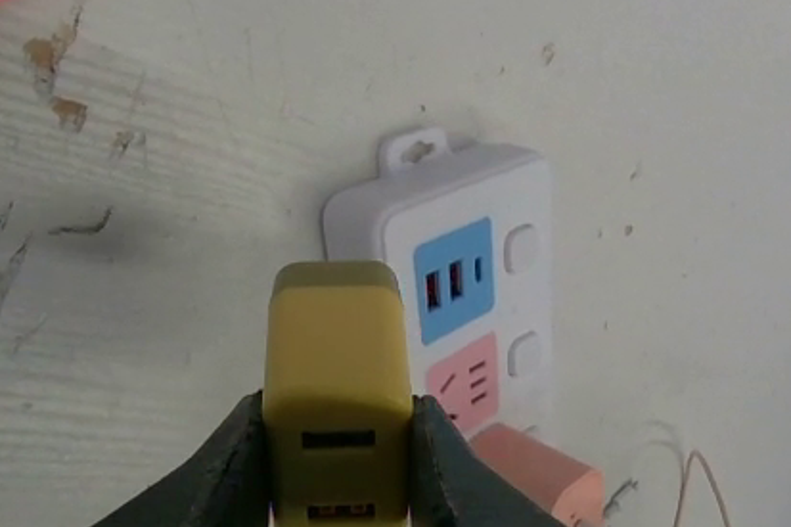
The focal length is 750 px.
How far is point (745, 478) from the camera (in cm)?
54.8
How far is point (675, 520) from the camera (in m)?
0.480
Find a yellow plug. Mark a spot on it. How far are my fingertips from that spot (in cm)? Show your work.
Where the fingertips would meet: at (346, 404), depth ≈ 14.8 cm
Yellow plug: at (339, 397), depth ≈ 13.0 cm
Forward = object depth − fingertip depth = 13.0 − 14.8 = -1.8 cm
Right of the fingertips ≈ 0.0 cm
Down from the fingertips ≈ -0.4 cm
Distance = √(forward² + right² + down²) = √((-1.8)² + 0.0² + (-0.4)²) = 1.8 cm
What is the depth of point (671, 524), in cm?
47.7
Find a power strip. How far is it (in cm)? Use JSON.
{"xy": [454, 215], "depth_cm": 22.7}
